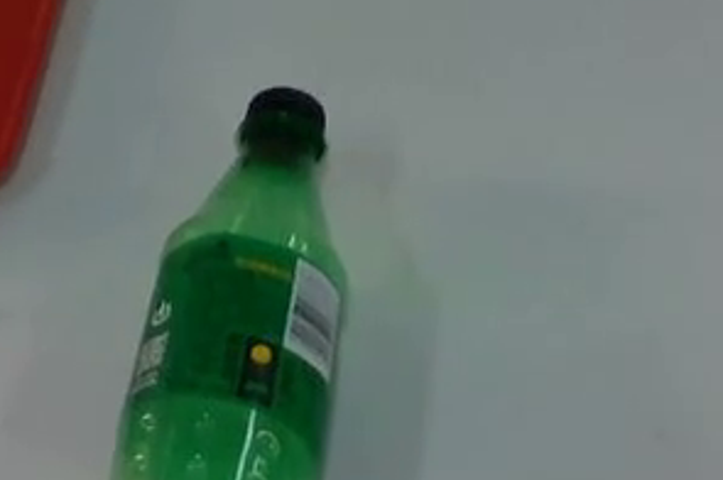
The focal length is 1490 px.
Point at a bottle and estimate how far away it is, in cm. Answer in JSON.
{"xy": [236, 358], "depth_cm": 42.7}
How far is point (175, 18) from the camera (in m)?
0.61
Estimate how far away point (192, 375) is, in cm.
42.3
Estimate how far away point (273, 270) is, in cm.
44.8
